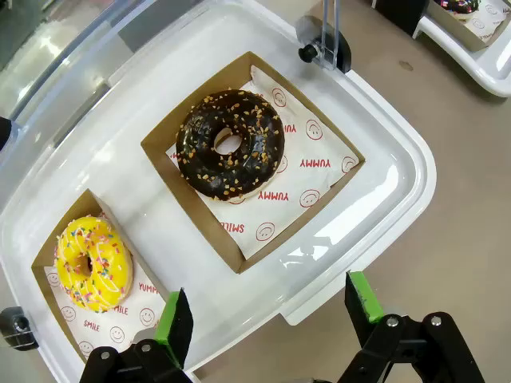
(1) Which side of centre would the yellow donut appear on in a copy of this photo wrongly mirrored left-to-right twice, right or left?
Solution: left
(2) Between saying the yellow donut is on the photo's right and saying it is on the photo's left, which is accurate, the first or the second?
Solution: the second
(3) If the camera wanted to lean toward the cardboard tray located at (444, 17), which way would it lean, left or right?
Solution: right
